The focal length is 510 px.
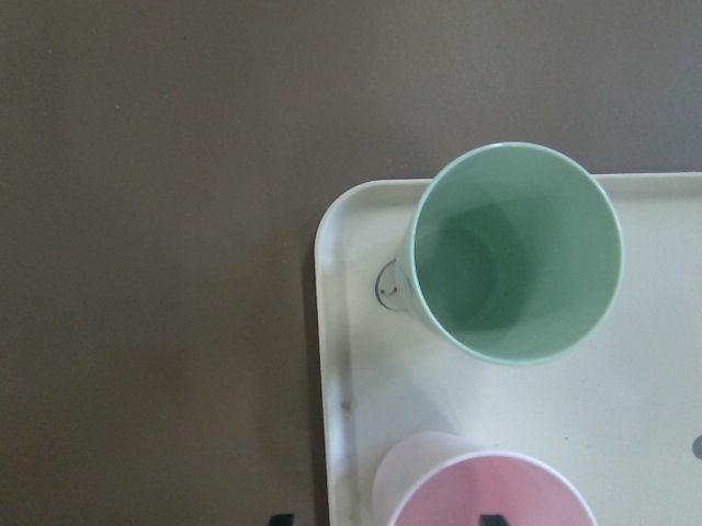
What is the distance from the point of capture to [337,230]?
271 mm

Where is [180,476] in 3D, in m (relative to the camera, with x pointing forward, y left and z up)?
(0.255, 0.085, -0.105)

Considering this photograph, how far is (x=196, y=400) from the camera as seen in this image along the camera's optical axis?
0.851 ft

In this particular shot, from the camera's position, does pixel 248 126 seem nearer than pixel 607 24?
Yes

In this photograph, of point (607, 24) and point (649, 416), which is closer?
point (649, 416)

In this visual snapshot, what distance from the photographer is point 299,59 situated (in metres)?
0.28

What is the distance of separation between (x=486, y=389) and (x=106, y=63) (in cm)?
26.7

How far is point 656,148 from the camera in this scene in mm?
298

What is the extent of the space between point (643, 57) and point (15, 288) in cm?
37.2

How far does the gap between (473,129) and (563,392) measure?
0.15m

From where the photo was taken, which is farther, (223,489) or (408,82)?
(408,82)

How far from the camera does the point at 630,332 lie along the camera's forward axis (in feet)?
0.93

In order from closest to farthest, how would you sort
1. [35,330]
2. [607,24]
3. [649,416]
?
[35,330] → [649,416] → [607,24]

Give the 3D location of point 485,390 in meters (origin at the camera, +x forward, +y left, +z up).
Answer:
(0.272, -0.071, -0.066)

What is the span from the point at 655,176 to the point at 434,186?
0.17 m

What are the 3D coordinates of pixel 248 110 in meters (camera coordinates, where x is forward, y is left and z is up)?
(0.277, 0.056, 0.085)

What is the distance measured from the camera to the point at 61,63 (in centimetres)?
27.0

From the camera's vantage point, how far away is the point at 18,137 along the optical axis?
0.866 ft

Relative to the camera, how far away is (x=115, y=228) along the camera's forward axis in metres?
0.26

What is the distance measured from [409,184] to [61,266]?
0.18m

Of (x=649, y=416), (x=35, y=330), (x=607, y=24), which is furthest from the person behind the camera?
(x=607, y=24)

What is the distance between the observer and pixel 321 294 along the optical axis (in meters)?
0.27

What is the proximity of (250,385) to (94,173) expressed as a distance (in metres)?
0.14
